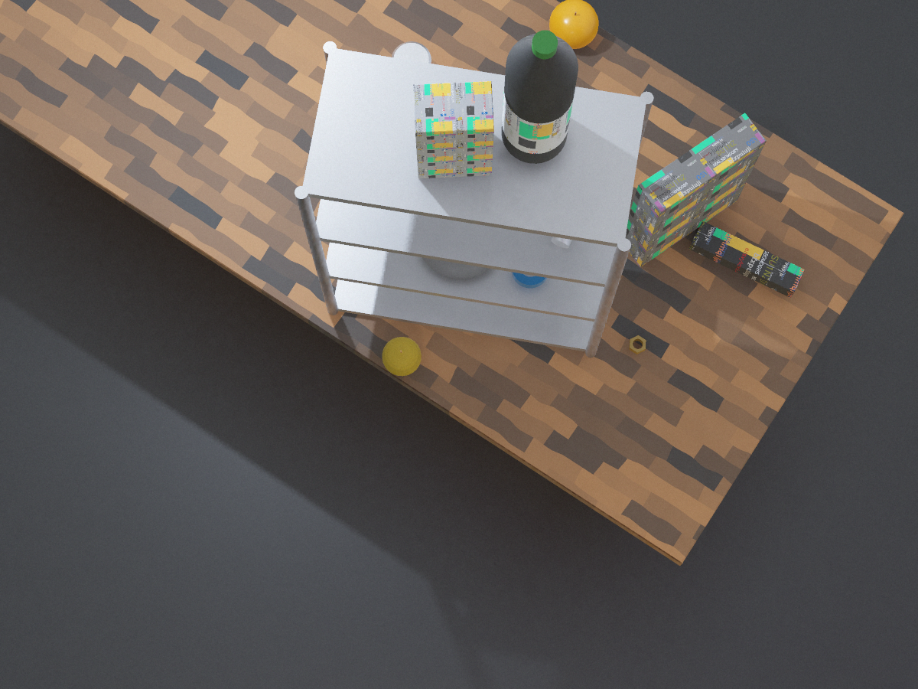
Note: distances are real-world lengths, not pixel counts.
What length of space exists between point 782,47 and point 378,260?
136.6 centimetres

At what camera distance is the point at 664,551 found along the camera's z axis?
2973 millimetres

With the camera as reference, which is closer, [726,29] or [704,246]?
[704,246]

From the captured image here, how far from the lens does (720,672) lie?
11.665 feet

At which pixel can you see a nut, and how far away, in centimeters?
(633,348), 303.4 centimeters

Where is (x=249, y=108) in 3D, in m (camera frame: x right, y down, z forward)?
(-0.357, -0.401, 3.143)

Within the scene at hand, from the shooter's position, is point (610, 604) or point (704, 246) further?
point (610, 604)

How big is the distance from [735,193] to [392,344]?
61.4 cm

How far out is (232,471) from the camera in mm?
3644

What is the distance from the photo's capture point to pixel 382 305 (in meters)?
3.05

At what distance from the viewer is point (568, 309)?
2.83m

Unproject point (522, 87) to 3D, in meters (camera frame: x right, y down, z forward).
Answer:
(0.076, -0.308, 2.221)

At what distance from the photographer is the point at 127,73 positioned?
10.359 feet

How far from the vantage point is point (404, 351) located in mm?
2987

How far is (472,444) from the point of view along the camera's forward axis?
365.6cm

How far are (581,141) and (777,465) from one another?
137.2cm

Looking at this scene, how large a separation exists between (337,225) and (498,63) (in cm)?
64.6

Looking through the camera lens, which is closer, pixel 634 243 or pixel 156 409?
pixel 634 243
